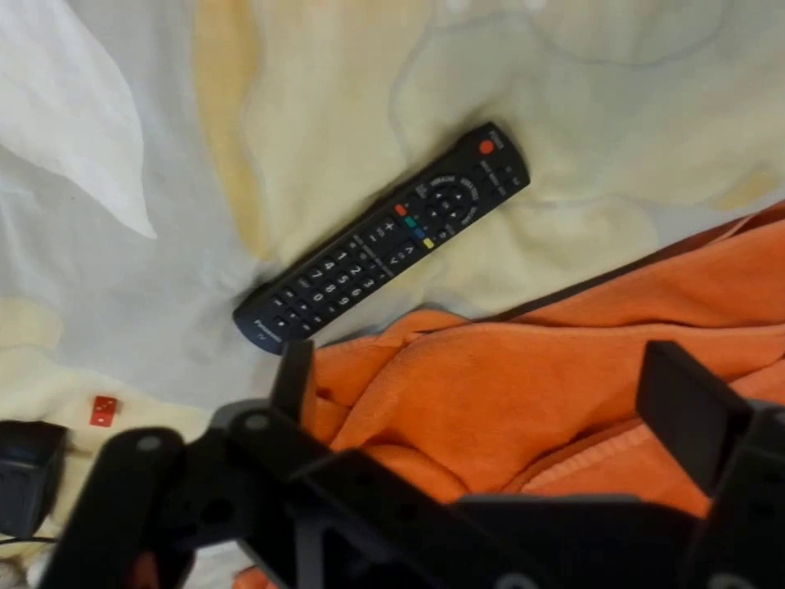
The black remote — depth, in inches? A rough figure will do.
14 in
